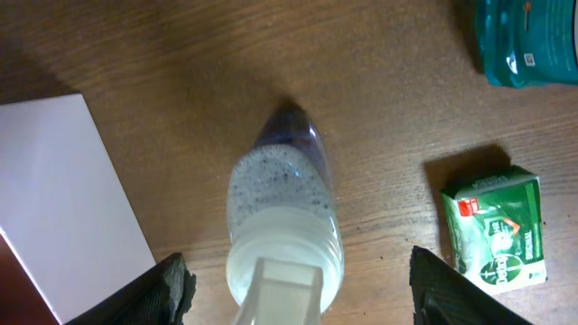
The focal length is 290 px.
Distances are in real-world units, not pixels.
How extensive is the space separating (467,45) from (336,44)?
0.082 metres

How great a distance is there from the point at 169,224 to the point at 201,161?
0.068 meters

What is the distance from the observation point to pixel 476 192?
0.189 m

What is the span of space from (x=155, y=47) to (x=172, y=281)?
0.171 m

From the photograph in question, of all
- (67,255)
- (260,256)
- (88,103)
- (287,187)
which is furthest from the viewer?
(88,103)

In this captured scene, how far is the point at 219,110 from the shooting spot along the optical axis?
0.211 m

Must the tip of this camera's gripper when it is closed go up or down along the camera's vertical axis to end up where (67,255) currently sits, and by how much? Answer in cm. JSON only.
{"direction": "down", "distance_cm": 2.3}

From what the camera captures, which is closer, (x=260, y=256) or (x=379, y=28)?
(x=260, y=256)

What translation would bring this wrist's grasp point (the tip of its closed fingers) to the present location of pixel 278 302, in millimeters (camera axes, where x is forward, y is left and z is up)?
(-18, 2, -2)

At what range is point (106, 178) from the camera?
0.734ft

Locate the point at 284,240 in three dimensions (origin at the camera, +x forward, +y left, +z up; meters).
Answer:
(0.096, 0.000, -0.026)

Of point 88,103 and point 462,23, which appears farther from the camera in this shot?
point 88,103

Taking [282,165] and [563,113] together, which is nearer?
[282,165]

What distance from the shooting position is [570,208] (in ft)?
0.703

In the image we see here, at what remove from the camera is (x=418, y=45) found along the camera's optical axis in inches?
7.30

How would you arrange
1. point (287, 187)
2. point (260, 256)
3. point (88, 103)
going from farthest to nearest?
point (88, 103)
point (287, 187)
point (260, 256)

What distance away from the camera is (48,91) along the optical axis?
21.7cm

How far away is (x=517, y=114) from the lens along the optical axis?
195 millimetres

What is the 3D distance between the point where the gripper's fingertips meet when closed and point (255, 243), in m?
0.013

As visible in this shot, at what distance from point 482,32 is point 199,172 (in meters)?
0.211

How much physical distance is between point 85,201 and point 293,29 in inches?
7.19

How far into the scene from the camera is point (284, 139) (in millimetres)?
134

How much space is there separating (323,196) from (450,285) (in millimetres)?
55

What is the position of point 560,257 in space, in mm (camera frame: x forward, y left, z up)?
(229, -216, -76)

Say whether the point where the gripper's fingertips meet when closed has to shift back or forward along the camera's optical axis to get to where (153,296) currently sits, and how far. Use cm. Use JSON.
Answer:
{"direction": "back", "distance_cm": 2.2}

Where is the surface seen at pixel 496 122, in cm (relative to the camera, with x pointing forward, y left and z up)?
(19.7, -14.3, 2.7)

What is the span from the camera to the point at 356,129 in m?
0.207
